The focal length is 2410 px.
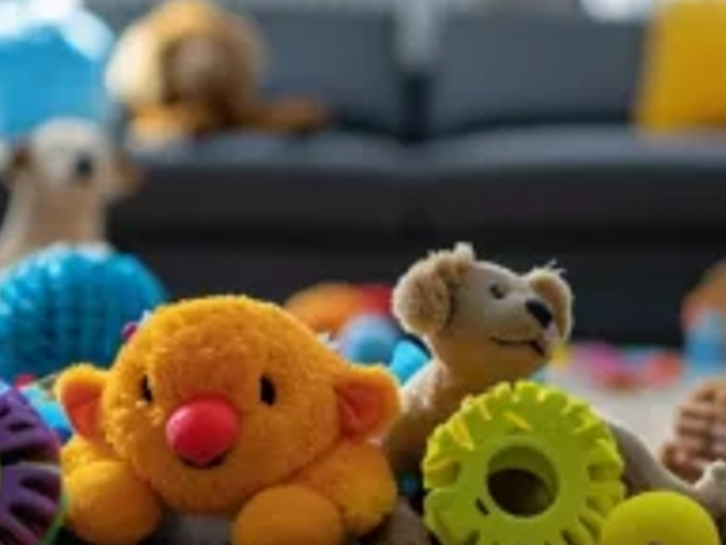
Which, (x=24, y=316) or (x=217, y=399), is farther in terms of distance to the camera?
(x=24, y=316)

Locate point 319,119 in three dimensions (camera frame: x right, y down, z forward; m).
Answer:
(-0.08, -0.29, 4.68)

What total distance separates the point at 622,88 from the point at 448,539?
143 inches

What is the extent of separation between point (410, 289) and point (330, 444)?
4.0 inches

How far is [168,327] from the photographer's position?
139 cm

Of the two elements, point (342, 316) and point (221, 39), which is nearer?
point (342, 316)

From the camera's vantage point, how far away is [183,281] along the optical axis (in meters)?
4.17

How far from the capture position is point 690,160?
168 inches

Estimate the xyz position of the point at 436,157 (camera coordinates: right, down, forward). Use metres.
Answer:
(0.13, -0.21, 4.39)

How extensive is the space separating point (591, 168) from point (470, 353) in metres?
2.85

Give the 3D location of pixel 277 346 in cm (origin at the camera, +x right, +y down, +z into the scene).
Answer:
(-5, 4, 139)

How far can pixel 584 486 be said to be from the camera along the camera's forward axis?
129 centimetres

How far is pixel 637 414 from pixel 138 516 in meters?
1.40

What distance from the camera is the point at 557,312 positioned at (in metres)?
1.45

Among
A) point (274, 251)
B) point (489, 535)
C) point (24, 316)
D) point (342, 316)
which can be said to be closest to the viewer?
point (489, 535)

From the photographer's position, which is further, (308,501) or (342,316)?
(342,316)

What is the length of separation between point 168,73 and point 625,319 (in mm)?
972

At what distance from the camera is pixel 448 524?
1.30 metres

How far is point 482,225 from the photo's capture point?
4.26 m

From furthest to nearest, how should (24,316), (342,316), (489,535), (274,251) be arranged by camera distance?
1. (274,251)
2. (342,316)
3. (24,316)
4. (489,535)

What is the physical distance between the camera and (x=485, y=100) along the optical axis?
4.85 metres

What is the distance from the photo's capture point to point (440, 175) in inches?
167

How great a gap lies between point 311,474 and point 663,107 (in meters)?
3.41
